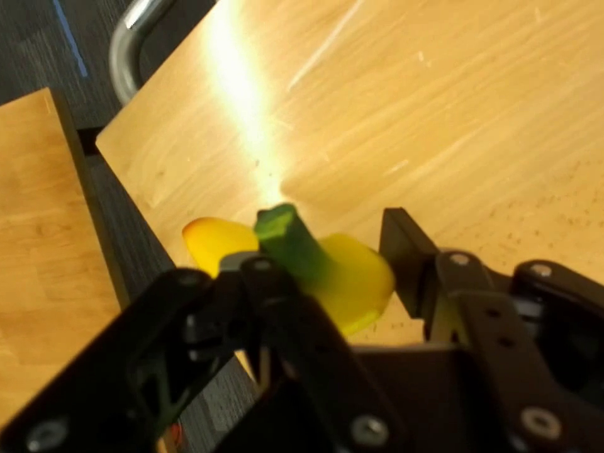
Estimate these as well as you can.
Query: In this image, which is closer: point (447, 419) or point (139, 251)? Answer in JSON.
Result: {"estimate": "point (447, 419)"}
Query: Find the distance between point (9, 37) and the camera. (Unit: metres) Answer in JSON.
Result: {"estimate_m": 1.459}
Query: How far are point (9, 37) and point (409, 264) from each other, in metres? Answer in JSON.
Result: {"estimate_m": 1.768}
